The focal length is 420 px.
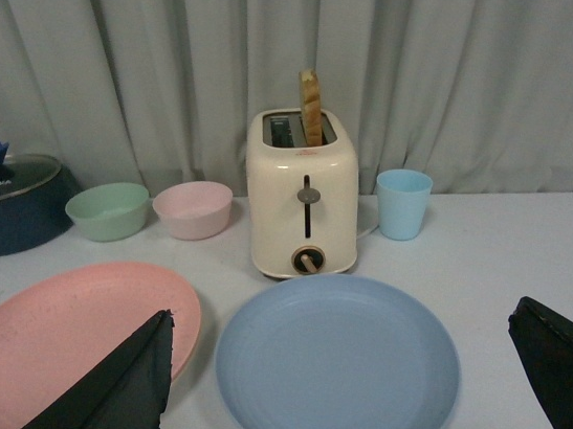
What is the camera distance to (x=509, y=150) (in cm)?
68.1

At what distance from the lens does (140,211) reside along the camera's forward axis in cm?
64.2

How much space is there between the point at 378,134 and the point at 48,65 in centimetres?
49.9

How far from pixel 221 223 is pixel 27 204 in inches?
10.66

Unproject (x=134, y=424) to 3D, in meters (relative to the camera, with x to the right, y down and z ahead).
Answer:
(-0.029, 0.040, 0.078)

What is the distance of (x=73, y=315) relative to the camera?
476 millimetres

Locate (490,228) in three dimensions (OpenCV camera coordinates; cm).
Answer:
(31.3, 2.2, 63.1)

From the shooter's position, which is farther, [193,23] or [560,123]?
[560,123]

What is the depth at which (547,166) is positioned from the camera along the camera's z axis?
69.8cm

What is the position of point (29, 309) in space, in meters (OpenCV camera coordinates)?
(-0.289, 0.107, 0.468)

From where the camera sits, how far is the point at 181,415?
36.7cm

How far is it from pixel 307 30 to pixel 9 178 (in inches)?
18.62

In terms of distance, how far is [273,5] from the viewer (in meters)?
0.560

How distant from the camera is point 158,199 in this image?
0.652 m

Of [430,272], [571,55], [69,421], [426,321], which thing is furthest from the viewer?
[571,55]

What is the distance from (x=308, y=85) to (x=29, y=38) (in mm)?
398

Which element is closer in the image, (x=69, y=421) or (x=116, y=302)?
(x=69, y=421)

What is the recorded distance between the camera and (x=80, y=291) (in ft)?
1.641

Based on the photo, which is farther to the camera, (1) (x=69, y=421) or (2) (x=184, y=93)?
(2) (x=184, y=93)

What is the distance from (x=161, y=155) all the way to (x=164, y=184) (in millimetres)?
58

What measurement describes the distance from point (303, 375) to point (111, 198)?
0.461m

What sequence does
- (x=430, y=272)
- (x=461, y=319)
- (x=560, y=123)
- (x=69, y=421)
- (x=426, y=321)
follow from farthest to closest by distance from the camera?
(x=560, y=123) > (x=430, y=272) > (x=461, y=319) > (x=426, y=321) > (x=69, y=421)

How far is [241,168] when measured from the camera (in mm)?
698
